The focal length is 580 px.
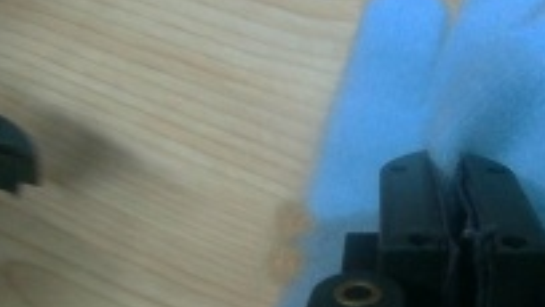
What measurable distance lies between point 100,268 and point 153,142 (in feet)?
0.131

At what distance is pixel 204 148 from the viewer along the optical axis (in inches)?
7.01

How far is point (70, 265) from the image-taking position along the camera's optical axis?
0.175 m

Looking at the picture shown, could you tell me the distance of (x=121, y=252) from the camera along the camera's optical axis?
0.171 metres

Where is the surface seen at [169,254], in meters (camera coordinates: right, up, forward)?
(-0.027, -0.028, 0.165)

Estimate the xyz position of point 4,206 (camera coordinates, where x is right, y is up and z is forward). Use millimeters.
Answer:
(-80, -17, 194)

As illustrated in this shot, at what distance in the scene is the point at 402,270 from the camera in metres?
0.076

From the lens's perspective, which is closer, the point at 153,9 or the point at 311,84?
the point at 311,84

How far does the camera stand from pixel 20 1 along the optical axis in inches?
9.48

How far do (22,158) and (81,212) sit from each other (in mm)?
32

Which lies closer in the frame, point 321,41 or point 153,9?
point 321,41

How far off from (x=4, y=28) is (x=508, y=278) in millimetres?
217

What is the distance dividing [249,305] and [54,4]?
0.475 feet

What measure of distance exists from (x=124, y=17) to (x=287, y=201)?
0.326 ft

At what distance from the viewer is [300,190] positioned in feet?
0.523

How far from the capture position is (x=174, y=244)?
0.166m

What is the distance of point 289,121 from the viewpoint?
0.172 meters

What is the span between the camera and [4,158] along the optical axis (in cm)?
15.6

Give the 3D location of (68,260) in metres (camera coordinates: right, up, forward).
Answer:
(-0.056, -0.031, 0.176)

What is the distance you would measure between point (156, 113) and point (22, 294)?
0.064 meters
